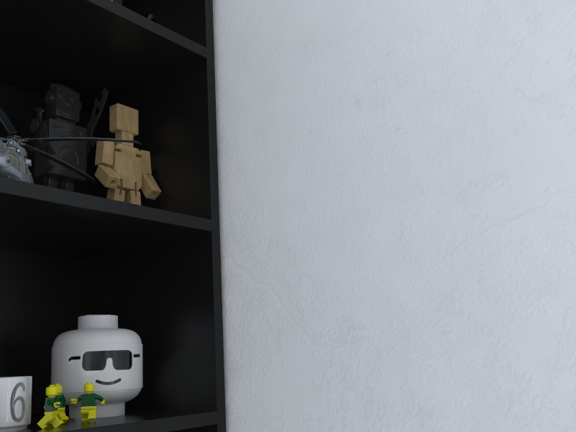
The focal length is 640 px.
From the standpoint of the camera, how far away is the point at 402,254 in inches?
33.7

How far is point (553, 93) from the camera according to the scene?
2.52 feet

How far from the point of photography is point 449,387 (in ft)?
2.59

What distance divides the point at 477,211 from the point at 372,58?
0.28 metres

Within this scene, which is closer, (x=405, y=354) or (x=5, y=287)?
(x=405, y=354)

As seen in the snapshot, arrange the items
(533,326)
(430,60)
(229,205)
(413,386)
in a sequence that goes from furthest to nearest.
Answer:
(229,205) → (430,60) → (413,386) → (533,326)

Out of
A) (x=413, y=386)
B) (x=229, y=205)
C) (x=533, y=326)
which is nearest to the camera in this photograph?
(x=533, y=326)

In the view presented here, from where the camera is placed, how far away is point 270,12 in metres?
1.06

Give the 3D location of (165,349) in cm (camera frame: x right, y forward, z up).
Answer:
(-20, 106, -22)

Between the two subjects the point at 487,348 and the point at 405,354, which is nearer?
the point at 487,348

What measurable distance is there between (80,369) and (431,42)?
68cm

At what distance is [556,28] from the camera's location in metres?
0.78

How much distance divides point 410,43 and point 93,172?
0.68 metres

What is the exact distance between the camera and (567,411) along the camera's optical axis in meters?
0.71

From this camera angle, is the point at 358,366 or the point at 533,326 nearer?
the point at 533,326

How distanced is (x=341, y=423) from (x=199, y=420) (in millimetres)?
216

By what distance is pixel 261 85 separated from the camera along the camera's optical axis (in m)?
1.05

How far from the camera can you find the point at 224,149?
3.54 feet

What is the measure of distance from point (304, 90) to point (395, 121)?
0.17 meters

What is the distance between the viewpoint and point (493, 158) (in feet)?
2.62

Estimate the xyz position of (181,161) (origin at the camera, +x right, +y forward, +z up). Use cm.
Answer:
(-18, 110, 9)

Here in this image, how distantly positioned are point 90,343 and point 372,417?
42 cm

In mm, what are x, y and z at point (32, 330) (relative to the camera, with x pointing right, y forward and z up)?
(-451, 1107, -202)
